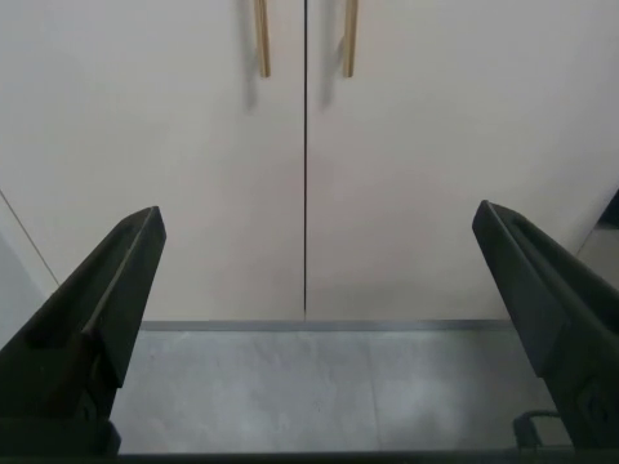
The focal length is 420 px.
Q: Roughly how far is the spot at <369, 294> from the spot at <223, 90> in the actual scene in centimeters? No need to be exact. Return JSON.
A: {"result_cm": 38}
Q: what is distance of the spot at <177, 182> to the camera
In centimeters, please. No need to be exact. Return JSON.
A: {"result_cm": 49}
Q: Now find how far the spot at <177, 182> is from the spot at <511, 72>. In centimeters, please. No need to be exact. Return JSON.
A: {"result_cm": 38}
Q: camera to the spot at <223, 90> distance pls
In centimeters, please. No need to be exact. Return JSON.
A: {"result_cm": 42}
Q: Checking: how far is the spot at <298, 193> from my camera right now in centimeters? No need to be exact. Return JSON.
A: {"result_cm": 51}
